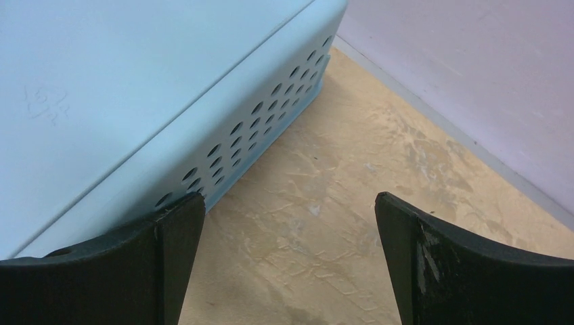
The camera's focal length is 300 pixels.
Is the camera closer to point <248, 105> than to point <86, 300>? no
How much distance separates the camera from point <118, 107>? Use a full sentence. The distance between the lens and point <118, 107> is 0.110 m.
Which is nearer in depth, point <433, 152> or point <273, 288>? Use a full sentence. Between point <433, 152> and point <273, 288>, the lens is nearest to point <273, 288>.
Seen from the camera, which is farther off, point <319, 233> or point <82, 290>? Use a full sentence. Checking point <319, 233> against point <82, 290>, the farther from the camera turns out to be point <319, 233>.
